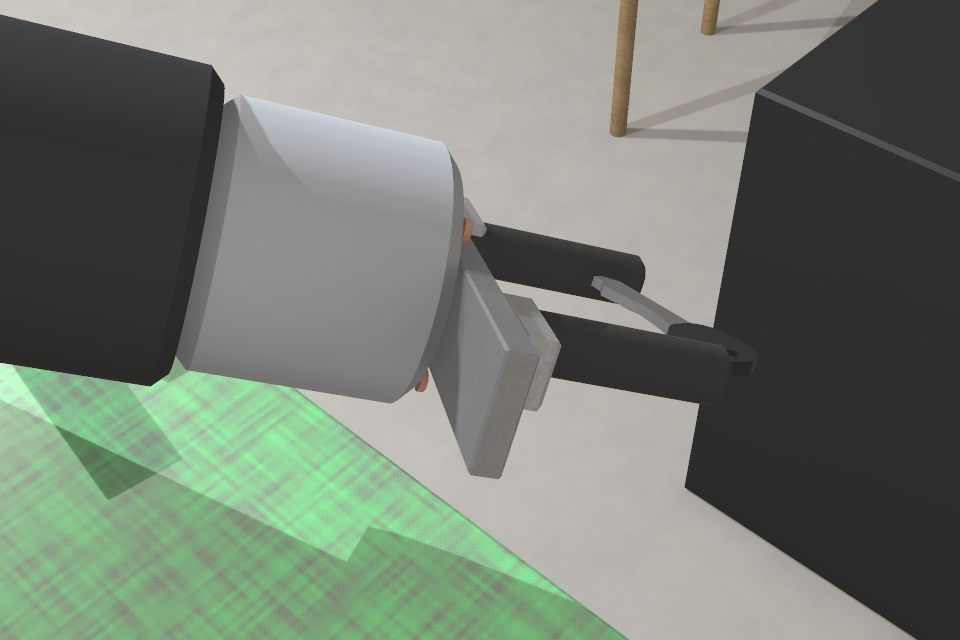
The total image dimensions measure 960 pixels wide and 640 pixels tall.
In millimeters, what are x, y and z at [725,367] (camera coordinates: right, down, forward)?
(49, 9, 233)

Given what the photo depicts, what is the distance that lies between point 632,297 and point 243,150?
0.100 m

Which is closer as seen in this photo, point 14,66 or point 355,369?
point 14,66

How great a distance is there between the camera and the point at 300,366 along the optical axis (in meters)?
0.223

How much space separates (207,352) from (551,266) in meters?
0.090

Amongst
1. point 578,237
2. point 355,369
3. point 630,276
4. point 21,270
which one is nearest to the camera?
point 21,270

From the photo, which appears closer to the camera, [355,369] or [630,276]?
[355,369]

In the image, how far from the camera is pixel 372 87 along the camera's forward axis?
2106mm

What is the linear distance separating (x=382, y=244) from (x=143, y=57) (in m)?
0.055

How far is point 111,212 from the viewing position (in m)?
0.197

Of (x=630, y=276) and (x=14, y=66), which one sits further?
(x=630, y=276)

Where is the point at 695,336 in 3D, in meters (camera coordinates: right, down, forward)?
(0.047, 0.004, 0.253)

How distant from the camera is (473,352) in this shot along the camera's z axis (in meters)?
0.203

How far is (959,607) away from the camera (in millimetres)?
1226

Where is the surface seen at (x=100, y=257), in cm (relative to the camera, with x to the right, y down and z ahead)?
(-6.4, -1.1, 19.8)

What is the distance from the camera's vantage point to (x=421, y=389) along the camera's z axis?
235mm

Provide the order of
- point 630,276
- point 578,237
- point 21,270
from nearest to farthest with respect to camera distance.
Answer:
point 21,270 < point 630,276 < point 578,237

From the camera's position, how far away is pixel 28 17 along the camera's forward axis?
2.295 m

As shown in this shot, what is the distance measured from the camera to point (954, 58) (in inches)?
42.61

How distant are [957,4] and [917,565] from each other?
57.4cm

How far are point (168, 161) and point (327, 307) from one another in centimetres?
3.8

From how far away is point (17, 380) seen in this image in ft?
1.448

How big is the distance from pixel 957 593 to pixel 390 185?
3.815 feet
